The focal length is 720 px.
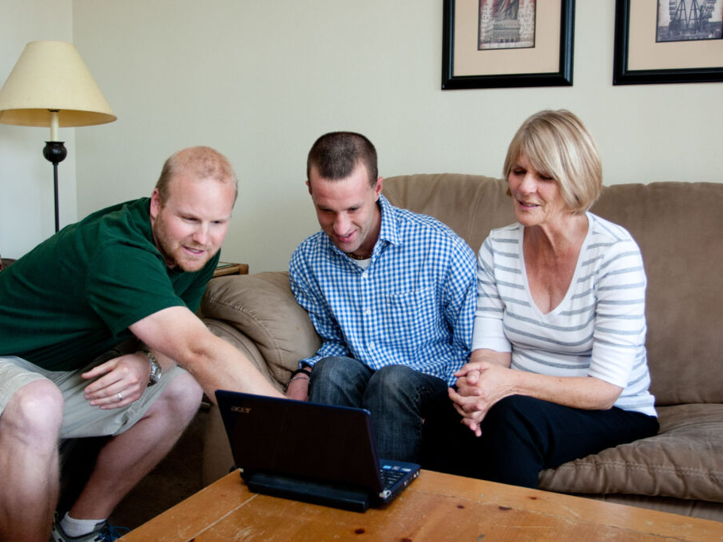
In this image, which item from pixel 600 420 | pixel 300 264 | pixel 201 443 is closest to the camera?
pixel 600 420

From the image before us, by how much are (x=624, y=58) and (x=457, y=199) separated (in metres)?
0.69

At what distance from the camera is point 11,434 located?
1.45 metres

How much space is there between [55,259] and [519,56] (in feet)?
5.21

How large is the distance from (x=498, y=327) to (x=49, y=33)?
7.85 ft

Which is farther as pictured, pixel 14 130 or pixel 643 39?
pixel 14 130

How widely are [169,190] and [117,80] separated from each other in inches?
68.2

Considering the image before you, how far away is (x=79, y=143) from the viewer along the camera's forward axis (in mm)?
3187

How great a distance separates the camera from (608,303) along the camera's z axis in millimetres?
1535

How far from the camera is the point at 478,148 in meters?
2.47

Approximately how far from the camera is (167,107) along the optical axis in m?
2.99

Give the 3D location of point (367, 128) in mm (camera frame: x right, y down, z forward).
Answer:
(23, -521, 2637)

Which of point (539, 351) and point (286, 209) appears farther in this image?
point (286, 209)

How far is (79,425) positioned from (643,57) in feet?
6.32

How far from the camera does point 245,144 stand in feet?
9.35

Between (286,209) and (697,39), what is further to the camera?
(286,209)

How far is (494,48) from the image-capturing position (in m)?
2.41

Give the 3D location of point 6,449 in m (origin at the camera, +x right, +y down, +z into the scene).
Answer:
(-0.72, 0.36, 1.45)

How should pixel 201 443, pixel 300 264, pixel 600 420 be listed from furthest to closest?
1. pixel 201 443
2. pixel 300 264
3. pixel 600 420

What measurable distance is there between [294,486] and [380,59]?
1829mm

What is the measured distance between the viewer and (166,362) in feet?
5.91

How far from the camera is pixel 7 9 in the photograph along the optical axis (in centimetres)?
282

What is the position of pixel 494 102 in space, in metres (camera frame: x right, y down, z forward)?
(0.45, -0.57, 2.44)
